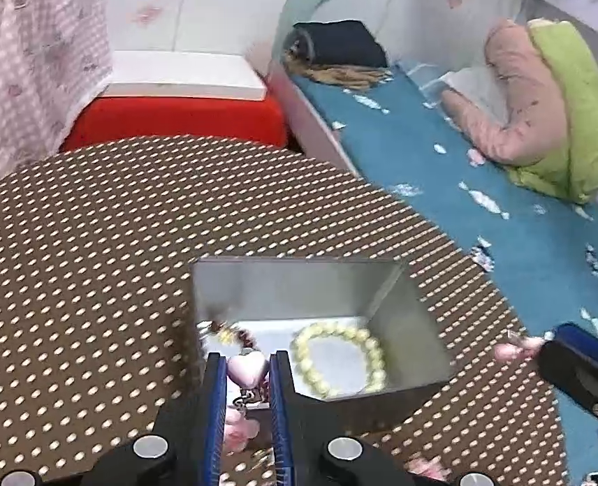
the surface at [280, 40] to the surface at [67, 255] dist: 145.2 cm
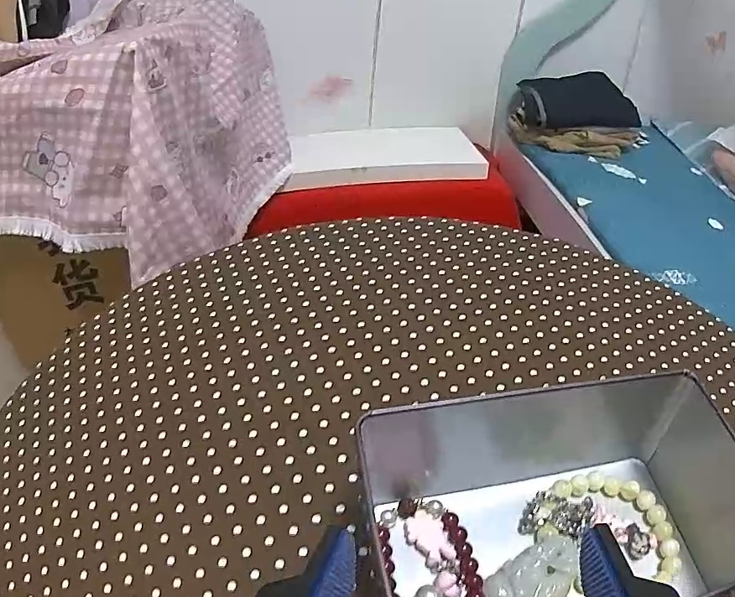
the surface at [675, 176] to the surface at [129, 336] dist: 141.9 cm
